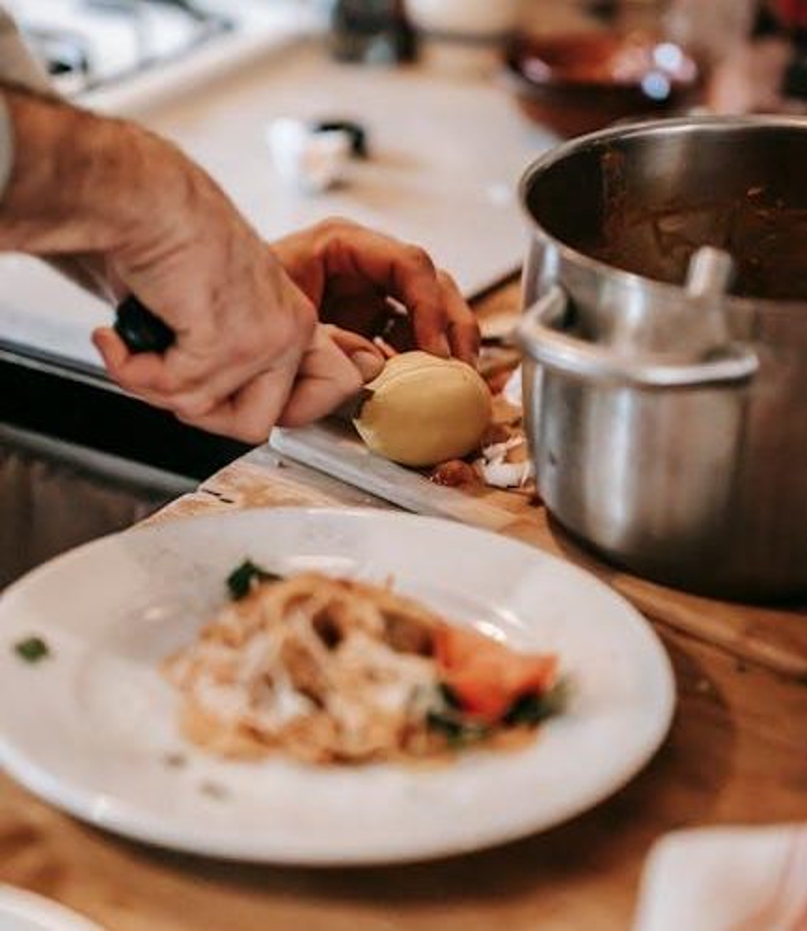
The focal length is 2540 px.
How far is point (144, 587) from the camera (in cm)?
112.3
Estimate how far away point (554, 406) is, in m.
1.160
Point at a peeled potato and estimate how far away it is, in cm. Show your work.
Location: (425, 410)
Edge pixels: (355, 423), (489, 397)
Span in the image = sqrt((489 - 355)**2 + (423 - 397)**2) = 136 px
Physical span ~ 6.7 cm
Depth = focal length * physical span / span in the image = 2540 * 6.7 / 136 = 125.1 cm
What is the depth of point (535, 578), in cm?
112.6
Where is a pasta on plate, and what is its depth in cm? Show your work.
Location: (351, 674)
Edge pixels: (168, 660), (563, 693)
Span in the image = sqrt((563 - 168)**2 + (693 - 660)**2) = 396 px
Physical span ~ 16.3 cm
Depth = focal length * physical span / span in the image = 2540 * 16.3 / 396 = 104.6 cm
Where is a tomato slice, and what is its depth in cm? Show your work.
Location: (489, 673)
Edge pixels: (437, 656), (547, 689)
Span in the image = sqrt((547 - 437)**2 + (689 - 656)**2) = 115 px
Physical span ~ 4.8 cm
Depth = focal length * physical span / span in the image = 2540 * 4.8 / 115 = 106.0 cm
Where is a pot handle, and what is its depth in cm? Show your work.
Location: (614, 364)
Edge pixels: (517, 334), (752, 377)
Span in the image = sqrt((752 - 517)**2 + (377 - 334)**2) = 239 px
Physical span ~ 9.8 cm
Depth = focal length * physical span / span in the image = 2540 * 9.8 / 239 = 104.2 cm
